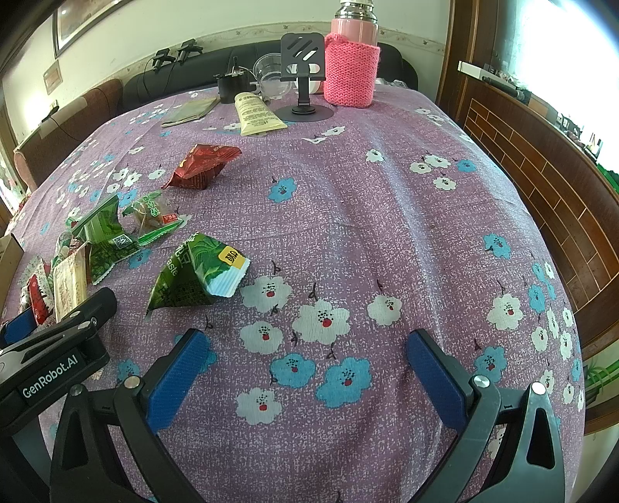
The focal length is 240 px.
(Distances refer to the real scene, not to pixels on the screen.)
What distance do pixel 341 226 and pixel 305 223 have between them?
24mm

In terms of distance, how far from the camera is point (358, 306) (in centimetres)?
12.1

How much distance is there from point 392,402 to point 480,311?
0.236 ft

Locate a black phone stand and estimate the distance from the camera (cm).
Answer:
(304, 77), 24.6 cm

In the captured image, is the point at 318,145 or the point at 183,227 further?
the point at 318,145

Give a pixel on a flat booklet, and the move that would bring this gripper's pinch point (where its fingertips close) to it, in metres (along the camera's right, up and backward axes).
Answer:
[190,110], offset (-0.206, 0.302, -0.192)

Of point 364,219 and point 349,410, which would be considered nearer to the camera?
point 349,410

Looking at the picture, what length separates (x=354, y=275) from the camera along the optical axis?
0.13m

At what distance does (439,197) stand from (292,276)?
0.13m

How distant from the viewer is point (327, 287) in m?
0.13

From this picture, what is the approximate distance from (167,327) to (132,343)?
2.8cm

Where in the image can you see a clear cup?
(269,74)

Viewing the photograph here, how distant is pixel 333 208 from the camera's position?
0.529 feet

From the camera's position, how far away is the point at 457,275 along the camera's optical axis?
12.5 centimetres

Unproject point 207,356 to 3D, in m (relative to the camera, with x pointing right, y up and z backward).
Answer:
(-0.050, -0.049, -0.108)

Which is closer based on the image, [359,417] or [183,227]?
[359,417]

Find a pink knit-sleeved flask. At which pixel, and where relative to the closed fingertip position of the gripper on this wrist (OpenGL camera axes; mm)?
(350, 70), offset (60, 300, -117)

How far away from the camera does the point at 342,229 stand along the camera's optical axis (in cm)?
15.0

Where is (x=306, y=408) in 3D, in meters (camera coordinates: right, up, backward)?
(0.000, -0.066, -0.093)

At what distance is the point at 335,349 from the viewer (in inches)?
4.31

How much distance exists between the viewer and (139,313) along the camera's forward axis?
120mm

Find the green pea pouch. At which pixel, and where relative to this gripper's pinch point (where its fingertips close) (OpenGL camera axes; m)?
(194,271), offset (-0.051, 0.032, 0.032)

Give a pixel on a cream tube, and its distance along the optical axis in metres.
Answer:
[257,114], 0.248 metres
